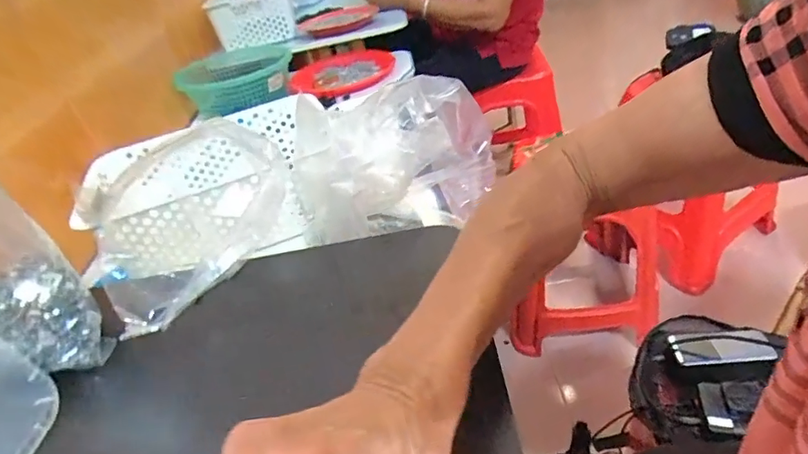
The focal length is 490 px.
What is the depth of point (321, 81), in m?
1.057
